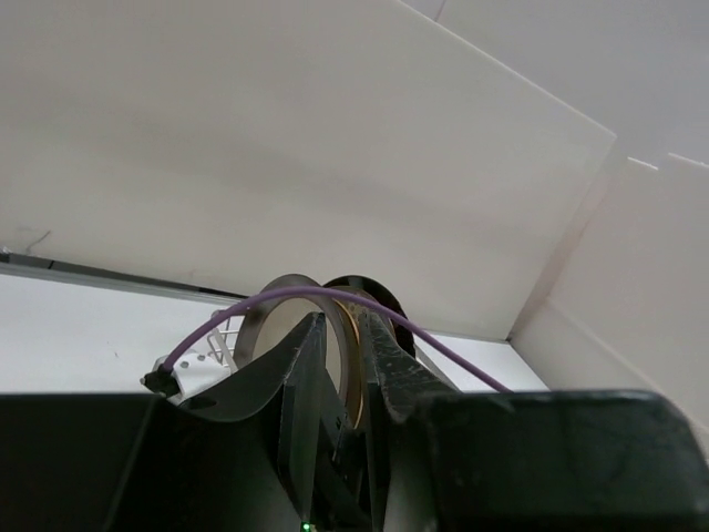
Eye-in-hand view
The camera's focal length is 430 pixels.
depth of the surface at (27, 64): 55.1 cm
the surface at (682, 251) / the surface at (103, 425) distance: 101.0 cm
the surface at (669, 236)-the surface at (573, 380) closer to camera: the surface at (669, 236)
Euclidean distance the surface at (656, 85) to the surface at (669, 236): 32.9 cm
depth to the surface at (656, 85): 90.3 cm
the surface at (584, 259) distance from viewpoint: 100.6 cm
